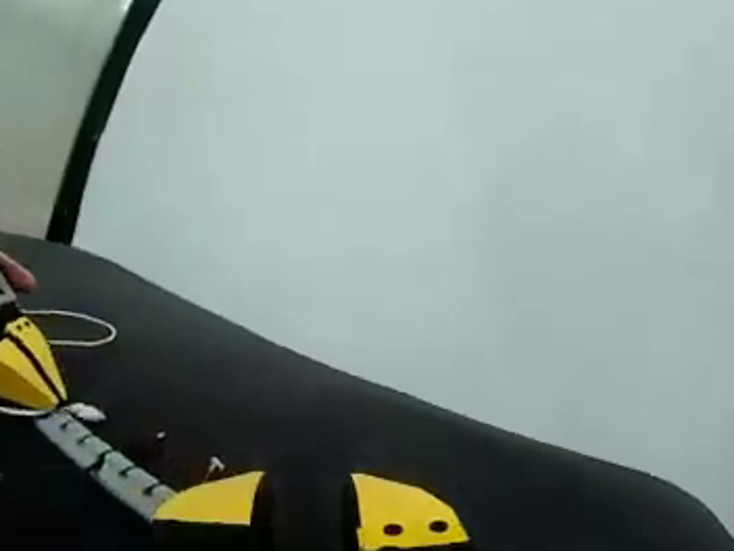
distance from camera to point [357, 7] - 0.641 meters.
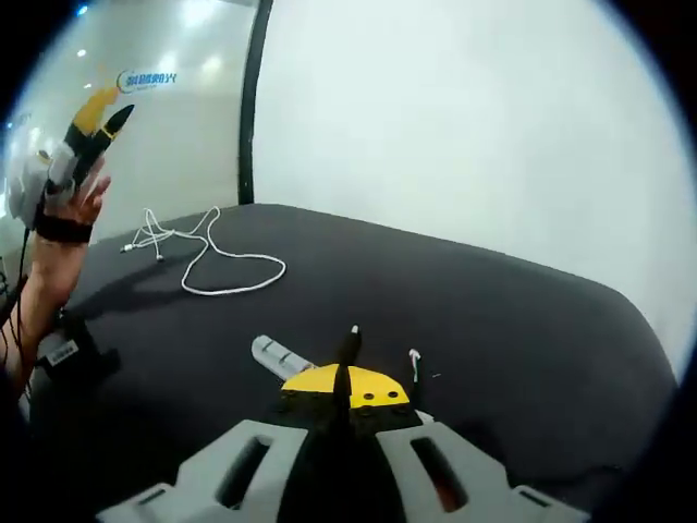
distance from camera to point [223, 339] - 0.155 meters.
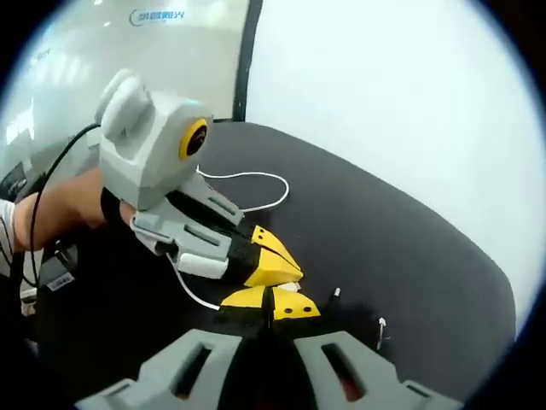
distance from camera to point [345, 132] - 0.455 meters.
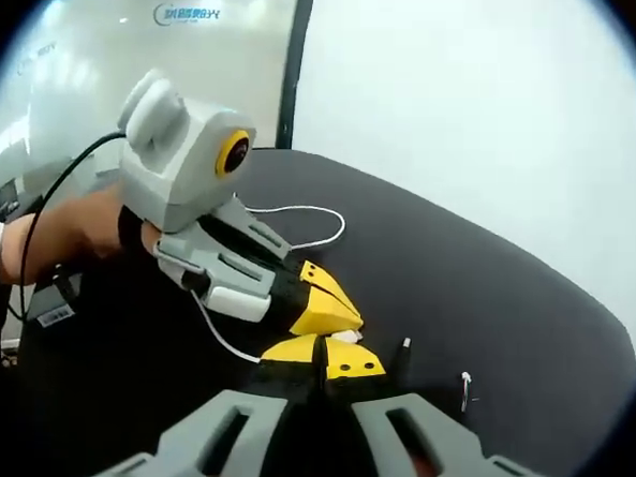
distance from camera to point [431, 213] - 0.378 meters.
